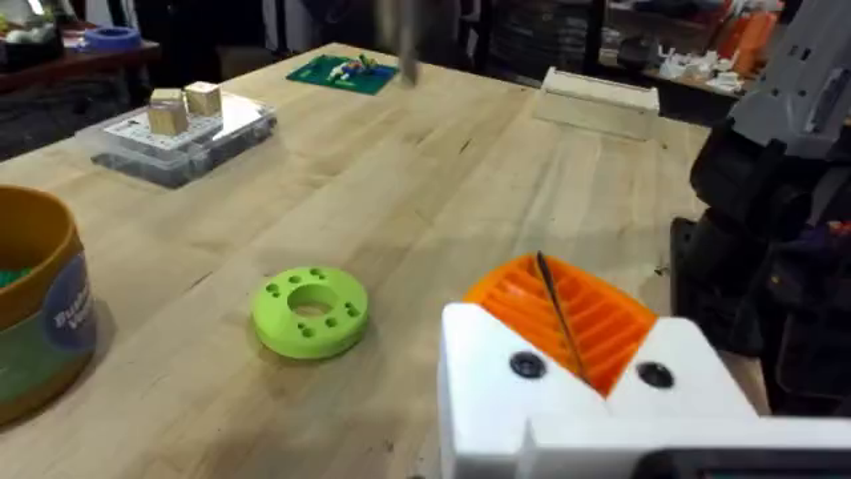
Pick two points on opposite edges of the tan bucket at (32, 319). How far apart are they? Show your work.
Physical span ≈ 13.4 cm
Edge pixels: (48, 194), (48, 402)
Span in pixels = 402 - 194 = 208 px
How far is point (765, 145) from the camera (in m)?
0.362
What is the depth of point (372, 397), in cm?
33.5
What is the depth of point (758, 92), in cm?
36.6
